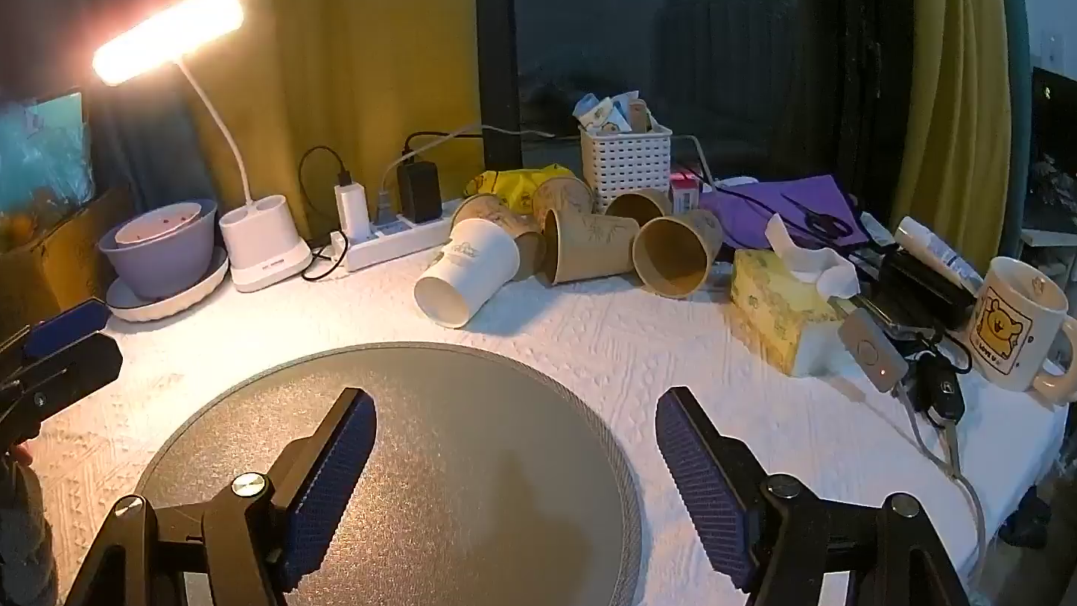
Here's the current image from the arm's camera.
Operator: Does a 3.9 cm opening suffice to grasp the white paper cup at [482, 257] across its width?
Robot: No.
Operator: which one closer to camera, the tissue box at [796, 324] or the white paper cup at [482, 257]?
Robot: The tissue box.
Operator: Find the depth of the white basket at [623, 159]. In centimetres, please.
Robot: 55.1 cm or so.
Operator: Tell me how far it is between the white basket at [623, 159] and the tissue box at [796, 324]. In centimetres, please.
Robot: 32.5 cm
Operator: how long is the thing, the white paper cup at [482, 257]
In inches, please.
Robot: Looks like 4.2 in.
